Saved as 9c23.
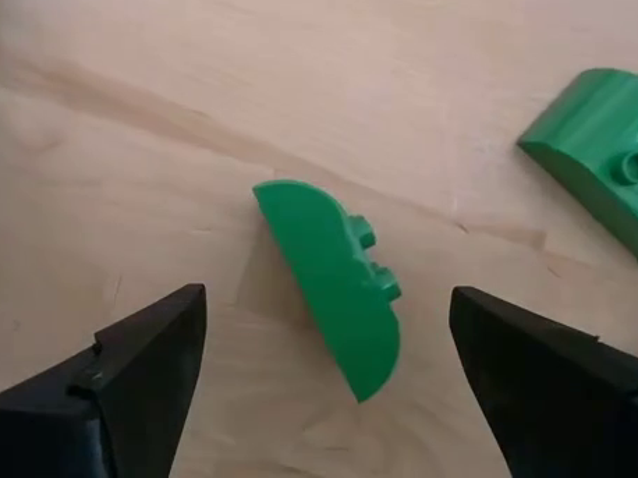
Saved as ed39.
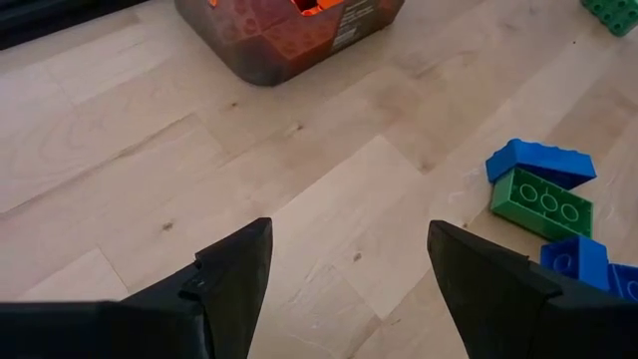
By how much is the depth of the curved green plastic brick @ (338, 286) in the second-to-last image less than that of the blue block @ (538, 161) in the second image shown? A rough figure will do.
11 cm
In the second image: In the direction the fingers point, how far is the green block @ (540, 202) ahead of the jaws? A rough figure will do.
12 cm
